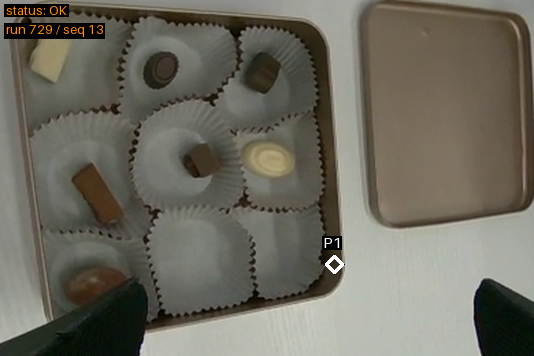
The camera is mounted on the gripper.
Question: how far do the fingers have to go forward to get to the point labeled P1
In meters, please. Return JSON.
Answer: {"estimate_m": 0.136}

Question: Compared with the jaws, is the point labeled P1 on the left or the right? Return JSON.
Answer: {"estimate": "right"}

